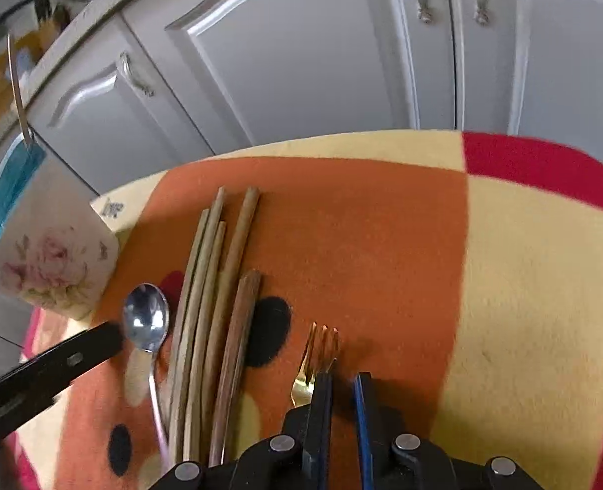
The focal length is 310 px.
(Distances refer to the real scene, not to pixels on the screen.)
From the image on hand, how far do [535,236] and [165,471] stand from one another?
23.0cm

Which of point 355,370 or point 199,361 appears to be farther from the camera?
point 199,361

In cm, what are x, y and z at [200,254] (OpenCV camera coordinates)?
(-6.2, 0.4, 18.2)

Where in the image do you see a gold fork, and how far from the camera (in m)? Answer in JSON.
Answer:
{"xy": [321, 350], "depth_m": 0.130}

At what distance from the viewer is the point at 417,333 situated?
0.394ft

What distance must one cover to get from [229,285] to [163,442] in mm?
96

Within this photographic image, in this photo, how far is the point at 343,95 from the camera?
1.412 feet

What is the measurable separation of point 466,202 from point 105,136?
2.324 feet

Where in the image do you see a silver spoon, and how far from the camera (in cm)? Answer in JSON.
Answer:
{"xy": [146, 318], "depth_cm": 16.8}

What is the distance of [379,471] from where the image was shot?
6.0 centimetres

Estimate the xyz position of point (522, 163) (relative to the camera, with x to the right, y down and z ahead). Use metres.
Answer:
(0.132, -0.058, 0.150)

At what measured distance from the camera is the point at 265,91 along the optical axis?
1.471 ft

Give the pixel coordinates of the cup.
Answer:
[54,260]

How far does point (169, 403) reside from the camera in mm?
141

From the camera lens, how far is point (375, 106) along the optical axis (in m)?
0.434

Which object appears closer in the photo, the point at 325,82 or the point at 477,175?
the point at 477,175

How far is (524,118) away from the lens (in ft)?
1.166

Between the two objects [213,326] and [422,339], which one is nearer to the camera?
[422,339]

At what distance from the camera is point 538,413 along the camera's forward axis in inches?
3.19

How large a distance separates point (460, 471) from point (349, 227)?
128 mm
